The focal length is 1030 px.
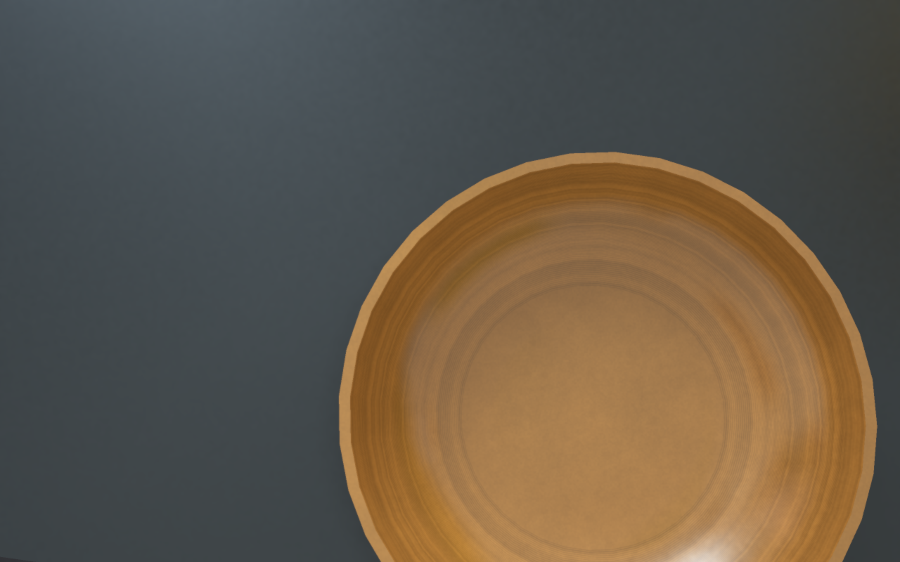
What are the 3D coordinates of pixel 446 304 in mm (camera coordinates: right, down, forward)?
(-1, 7, 301)

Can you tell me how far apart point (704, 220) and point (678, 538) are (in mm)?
92

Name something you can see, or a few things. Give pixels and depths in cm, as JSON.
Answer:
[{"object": "bowl", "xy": [606, 378], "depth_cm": 30.5}]

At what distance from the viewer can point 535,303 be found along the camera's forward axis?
30.9 centimetres

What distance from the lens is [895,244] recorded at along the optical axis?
31.6cm

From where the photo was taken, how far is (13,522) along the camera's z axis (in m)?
0.303

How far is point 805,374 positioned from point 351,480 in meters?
0.131

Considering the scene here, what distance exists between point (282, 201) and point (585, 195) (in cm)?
9.4

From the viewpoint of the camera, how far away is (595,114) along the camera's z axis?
32.3 centimetres

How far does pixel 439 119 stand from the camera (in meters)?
0.323

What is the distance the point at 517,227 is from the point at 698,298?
0.058 metres

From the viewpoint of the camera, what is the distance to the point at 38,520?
30.3 centimetres

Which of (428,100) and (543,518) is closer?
(543,518)

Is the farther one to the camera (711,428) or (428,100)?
(428,100)

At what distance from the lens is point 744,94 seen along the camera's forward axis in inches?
12.75

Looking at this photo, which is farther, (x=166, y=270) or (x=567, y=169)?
(x=166, y=270)

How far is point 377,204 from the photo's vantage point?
1.045 feet

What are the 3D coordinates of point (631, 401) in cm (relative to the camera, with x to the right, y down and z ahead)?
(5.4, 3.6, 30.4)
